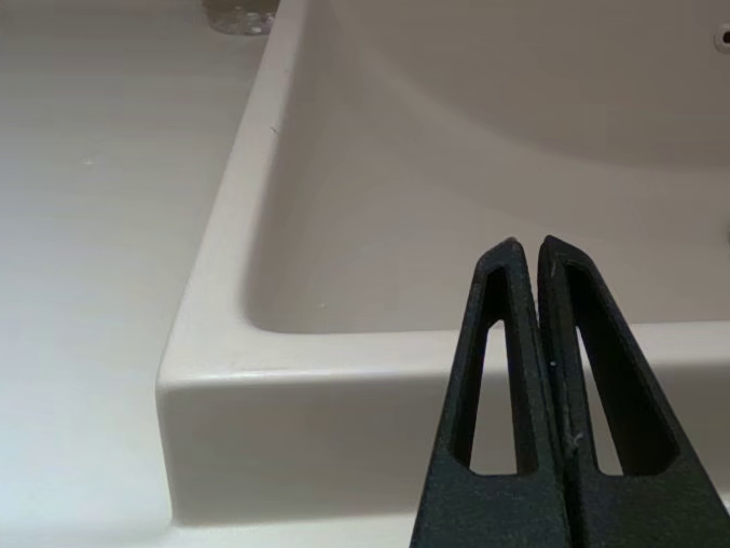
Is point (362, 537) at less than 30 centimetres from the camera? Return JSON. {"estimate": true}
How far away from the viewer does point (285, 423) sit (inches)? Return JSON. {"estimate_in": 6.7}
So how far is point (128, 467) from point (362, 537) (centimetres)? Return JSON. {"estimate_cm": 7.6}
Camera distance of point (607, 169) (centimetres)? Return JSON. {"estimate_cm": 45.4}
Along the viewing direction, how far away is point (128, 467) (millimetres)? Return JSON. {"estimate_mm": 216}
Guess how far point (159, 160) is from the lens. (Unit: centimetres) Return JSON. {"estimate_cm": 35.7}
